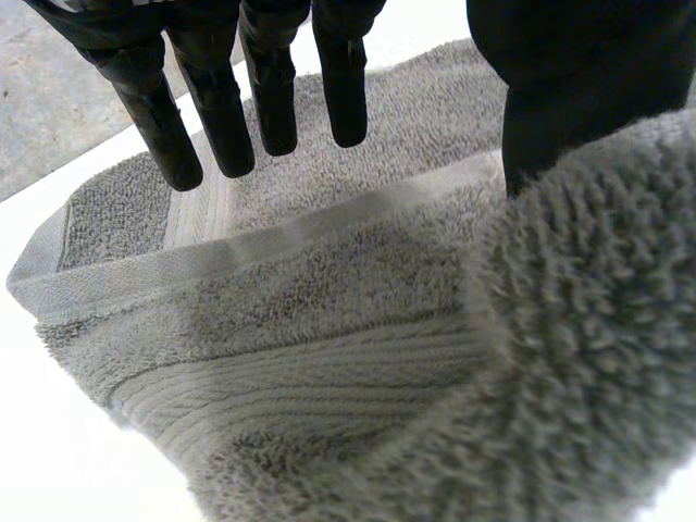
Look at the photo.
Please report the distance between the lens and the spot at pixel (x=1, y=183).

Roughly 54.2 centimeters

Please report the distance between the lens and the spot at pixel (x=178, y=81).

Roughly 61.8 centimeters

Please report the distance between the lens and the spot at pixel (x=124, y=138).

Roughly 57.6 centimeters

